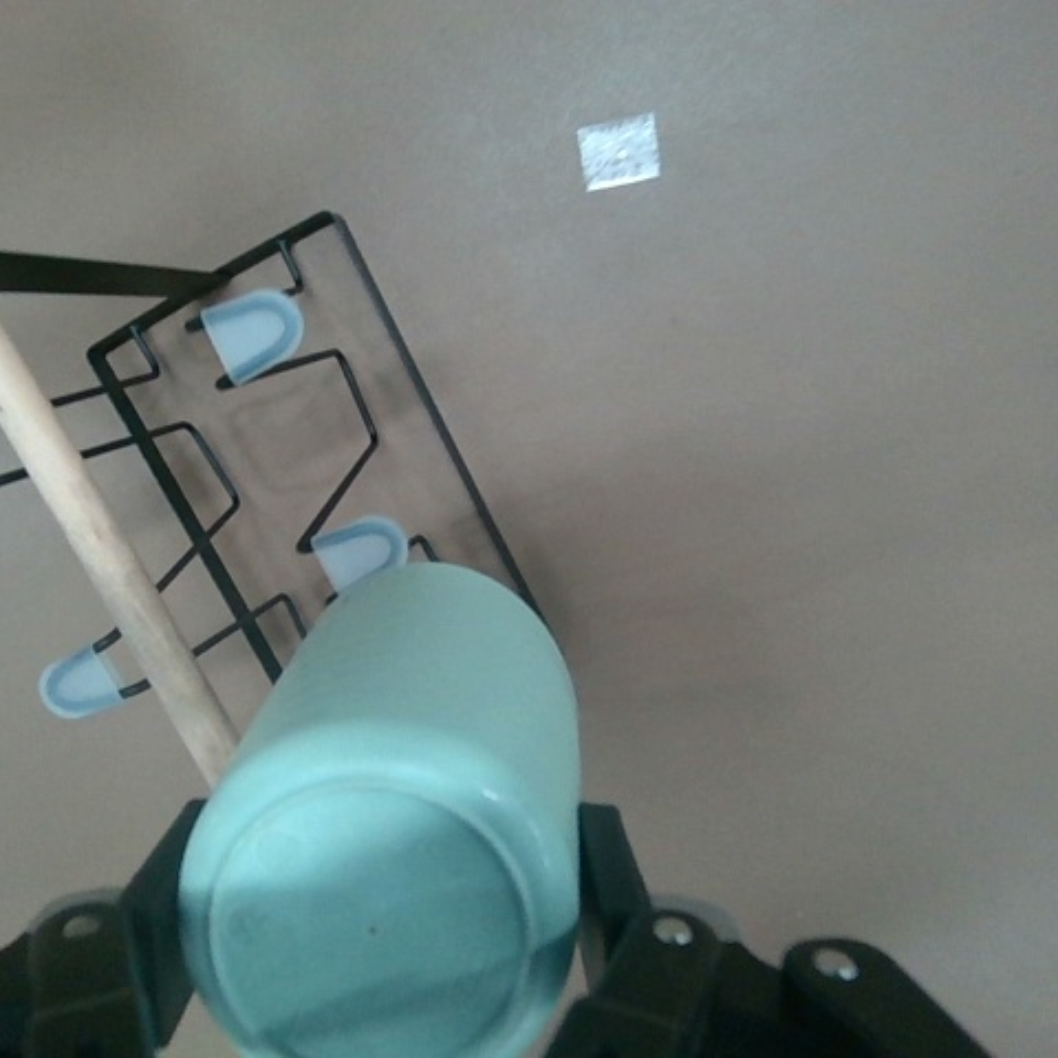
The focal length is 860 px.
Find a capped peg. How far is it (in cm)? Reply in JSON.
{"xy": [360, 554], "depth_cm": 23.9}
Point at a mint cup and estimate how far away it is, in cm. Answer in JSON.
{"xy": [386, 862], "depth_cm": 11.8}
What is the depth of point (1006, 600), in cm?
36.3
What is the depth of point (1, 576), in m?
0.43
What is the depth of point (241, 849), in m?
0.12
